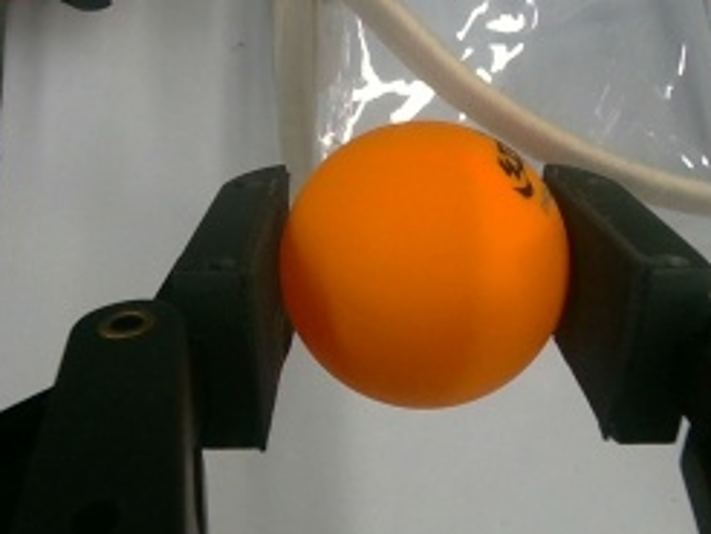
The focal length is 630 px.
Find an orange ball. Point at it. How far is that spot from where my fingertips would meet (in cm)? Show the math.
Where the fingertips would meet: pixel (421, 267), depth ≈ 11.2 cm
Orange ball: pixel (426, 243), depth ≈ 8.2 cm
Ahead = object depth - fingertip depth = 8.2 - 11.2 = -3.0 cm
Right of the fingertips ≈ -0.2 cm
Down from the fingertips ≈ -0.5 cm
Total distance = √(ahead² + right² + down²) = √((-3.0)² + (-0.2)² + (-0.5)²) = 3.0 cm
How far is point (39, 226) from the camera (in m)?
0.33
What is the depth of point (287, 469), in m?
0.30
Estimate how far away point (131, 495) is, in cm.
4.9
